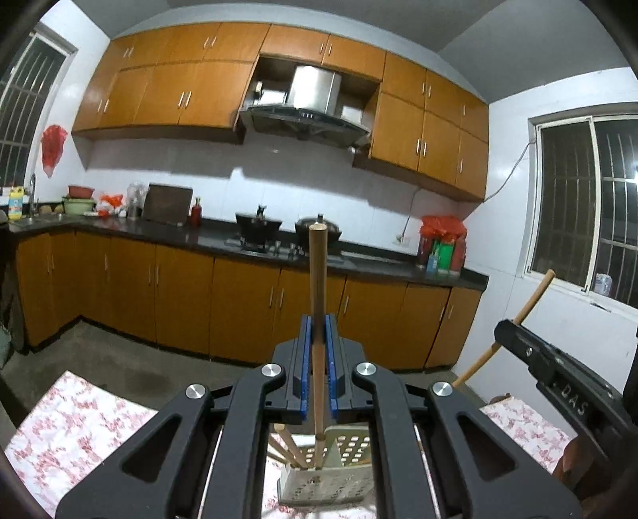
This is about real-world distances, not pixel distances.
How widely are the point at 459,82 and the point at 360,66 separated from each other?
977mm

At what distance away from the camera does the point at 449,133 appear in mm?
1567

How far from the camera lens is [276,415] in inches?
2.54

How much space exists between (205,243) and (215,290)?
0.903 feet

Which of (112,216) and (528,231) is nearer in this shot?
(528,231)

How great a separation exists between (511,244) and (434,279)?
707 mm

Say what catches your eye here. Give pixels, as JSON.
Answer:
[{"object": "red floral cloth", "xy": [76, 431]}, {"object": "pale green perforated holder", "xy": [339, 475]}, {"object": "dark counter", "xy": [223, 236]}, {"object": "wooden utensil handle", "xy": [318, 280]}]

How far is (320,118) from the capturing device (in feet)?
4.42

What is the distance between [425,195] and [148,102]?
2.40 meters

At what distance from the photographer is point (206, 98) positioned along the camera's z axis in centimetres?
125.2

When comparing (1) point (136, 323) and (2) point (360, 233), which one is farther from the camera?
(2) point (360, 233)

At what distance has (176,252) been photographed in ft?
4.03

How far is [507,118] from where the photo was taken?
1377 mm

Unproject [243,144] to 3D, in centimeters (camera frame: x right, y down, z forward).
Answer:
(-58.3, -89.1, 170.8)

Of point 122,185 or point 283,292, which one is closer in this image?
point 283,292

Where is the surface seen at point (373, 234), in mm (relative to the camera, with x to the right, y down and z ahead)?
(458, -208, 1997)

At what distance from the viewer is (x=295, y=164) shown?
1.80m

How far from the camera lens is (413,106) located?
1.49 m
